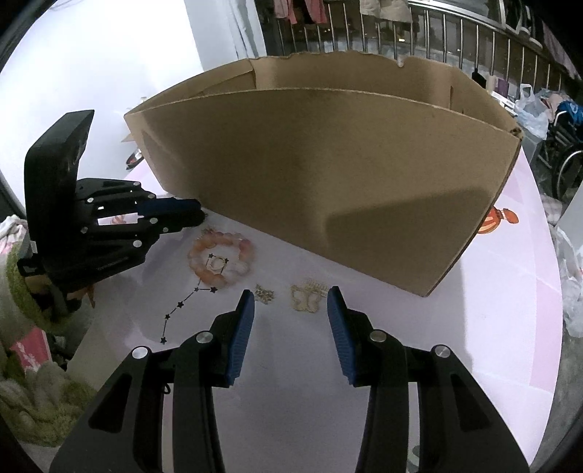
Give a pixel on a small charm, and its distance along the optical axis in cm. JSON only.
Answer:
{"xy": [263, 293], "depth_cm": 15.2}

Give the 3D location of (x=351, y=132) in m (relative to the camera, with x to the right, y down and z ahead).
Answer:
(0.023, -0.040, 0.072)

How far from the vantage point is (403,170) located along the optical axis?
72 millimetres

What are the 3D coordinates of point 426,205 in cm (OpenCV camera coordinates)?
(5.5, -1.5, 7.7)

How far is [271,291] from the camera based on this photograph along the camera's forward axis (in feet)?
0.499

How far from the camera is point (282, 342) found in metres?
0.129

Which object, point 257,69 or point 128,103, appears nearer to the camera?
point 257,69

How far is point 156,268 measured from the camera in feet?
0.609

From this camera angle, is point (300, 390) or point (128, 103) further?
point (128, 103)

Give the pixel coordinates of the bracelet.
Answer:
(218, 237)

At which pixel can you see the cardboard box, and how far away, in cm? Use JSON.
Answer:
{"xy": [328, 163], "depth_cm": 9.2}

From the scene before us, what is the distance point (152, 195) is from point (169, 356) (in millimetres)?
172

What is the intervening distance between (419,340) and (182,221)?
0.684 feet

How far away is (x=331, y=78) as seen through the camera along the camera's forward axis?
0.240 meters

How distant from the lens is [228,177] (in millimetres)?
146

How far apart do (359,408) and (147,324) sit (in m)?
0.167

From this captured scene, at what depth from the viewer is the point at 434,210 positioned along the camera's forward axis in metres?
0.076

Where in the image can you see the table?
(491, 327)

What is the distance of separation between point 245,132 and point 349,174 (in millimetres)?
56

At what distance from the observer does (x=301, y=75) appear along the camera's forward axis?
0.833 feet

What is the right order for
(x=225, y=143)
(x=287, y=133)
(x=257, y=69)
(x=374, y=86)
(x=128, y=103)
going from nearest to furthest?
(x=287, y=133) → (x=225, y=143) → (x=374, y=86) → (x=257, y=69) → (x=128, y=103)
